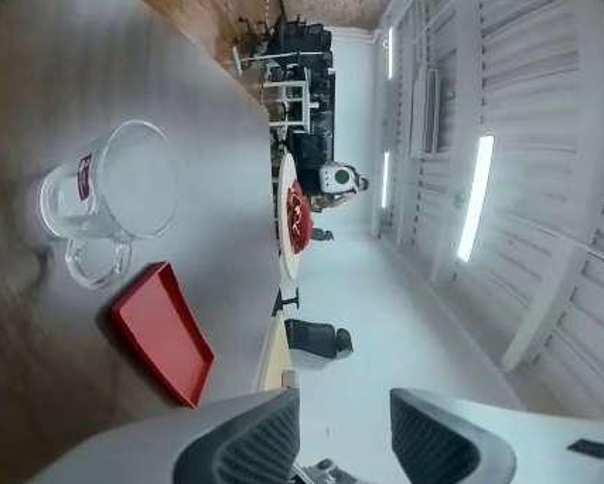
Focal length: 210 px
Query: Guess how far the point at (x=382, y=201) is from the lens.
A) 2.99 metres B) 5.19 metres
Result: B
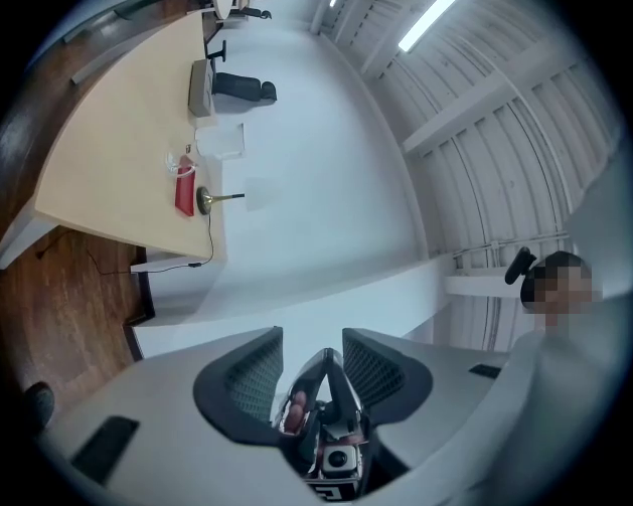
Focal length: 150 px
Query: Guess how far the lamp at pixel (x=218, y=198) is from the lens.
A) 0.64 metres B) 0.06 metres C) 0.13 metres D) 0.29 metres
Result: A
